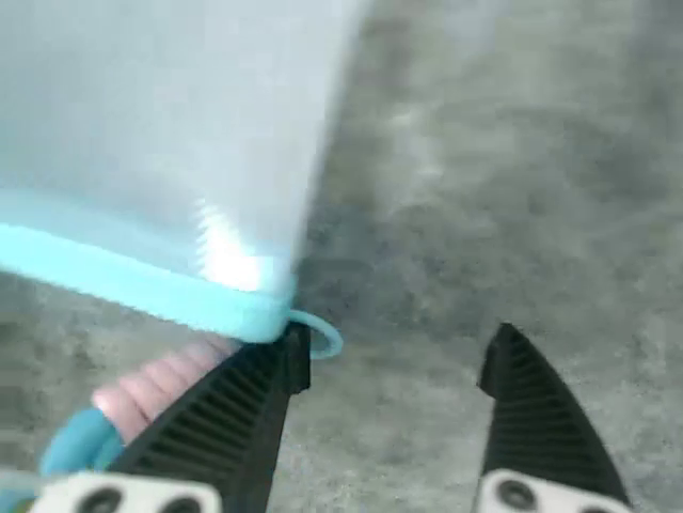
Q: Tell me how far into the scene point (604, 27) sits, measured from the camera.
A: Around 11.1 cm.
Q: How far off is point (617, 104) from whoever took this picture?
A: Around 11.5 cm.
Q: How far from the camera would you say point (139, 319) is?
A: Around 13.3 cm.
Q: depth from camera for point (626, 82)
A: Around 11.4 cm.
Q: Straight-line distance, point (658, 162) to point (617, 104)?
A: Around 1.8 cm.
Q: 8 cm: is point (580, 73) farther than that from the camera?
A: Yep.
